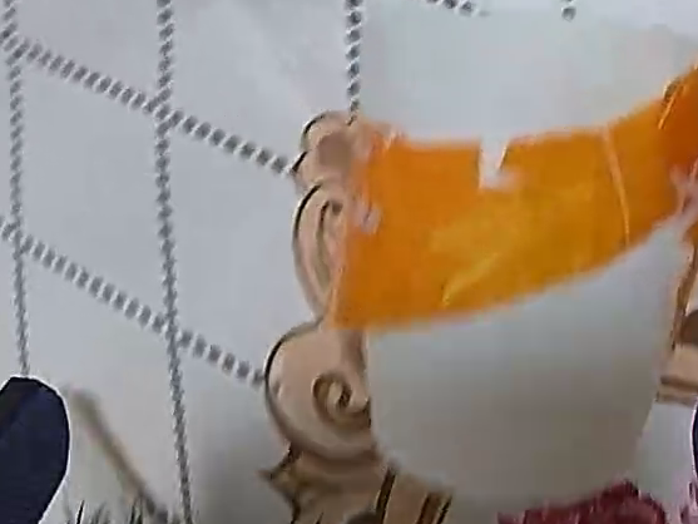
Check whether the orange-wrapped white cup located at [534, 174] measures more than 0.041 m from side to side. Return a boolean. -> True
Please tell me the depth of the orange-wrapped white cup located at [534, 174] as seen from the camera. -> 0.120 m.
